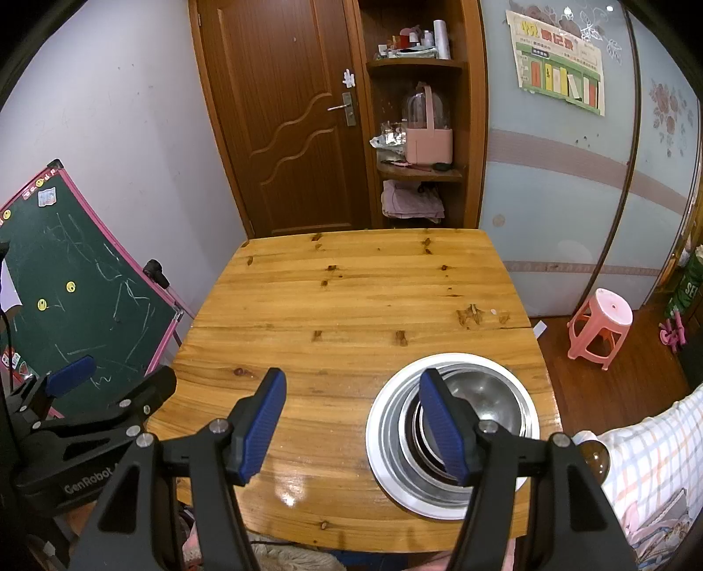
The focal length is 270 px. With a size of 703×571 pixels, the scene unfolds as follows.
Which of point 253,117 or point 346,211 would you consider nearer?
point 253,117

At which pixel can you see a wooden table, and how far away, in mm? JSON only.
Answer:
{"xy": [343, 308], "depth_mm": 486}

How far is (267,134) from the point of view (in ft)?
4.115

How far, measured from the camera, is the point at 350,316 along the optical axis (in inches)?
18.48

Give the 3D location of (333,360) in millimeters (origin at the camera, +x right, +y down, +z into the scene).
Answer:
(-30, 89, 407)

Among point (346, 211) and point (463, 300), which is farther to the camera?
point (346, 211)

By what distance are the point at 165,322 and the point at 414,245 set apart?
2.433 ft

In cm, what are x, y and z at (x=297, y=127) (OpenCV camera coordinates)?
(-30.0, -96.0, 122.3)

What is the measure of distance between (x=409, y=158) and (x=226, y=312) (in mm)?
824

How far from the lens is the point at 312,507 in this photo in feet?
0.829

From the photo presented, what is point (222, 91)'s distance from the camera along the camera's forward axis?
40.79 inches

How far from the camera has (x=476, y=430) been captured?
7.2 centimetres

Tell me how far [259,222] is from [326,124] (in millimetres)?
800

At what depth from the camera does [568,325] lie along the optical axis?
3.612ft

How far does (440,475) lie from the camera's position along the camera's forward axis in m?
0.210

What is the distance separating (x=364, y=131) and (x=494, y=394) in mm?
1392

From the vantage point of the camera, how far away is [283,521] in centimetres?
23.9

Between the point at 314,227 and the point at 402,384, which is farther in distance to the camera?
the point at 314,227

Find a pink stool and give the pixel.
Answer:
(602, 325)
